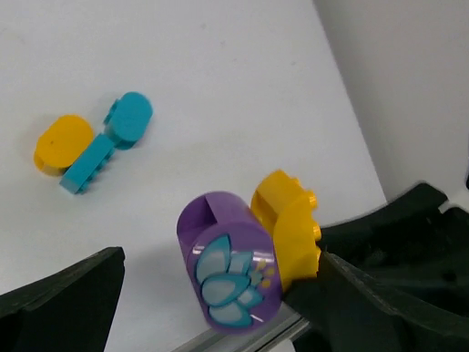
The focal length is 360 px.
Q: If this photo were rotated 90 degrees clockwise, would the round purple lego @ (229, 274) be below or above the orange rounded lego @ (63, 142)?
A: below
Q: In which direction, rightward or leftward from the camera, would a sideways sweep of the round purple lego @ (229, 274) bring it into contact with the orange rounded lego @ (63, 142)?
A: leftward
Q: Would the round purple lego @ (229, 274) need a longer hook than the orange rounded lego @ (63, 142) to pull it in to the camera?
A: no
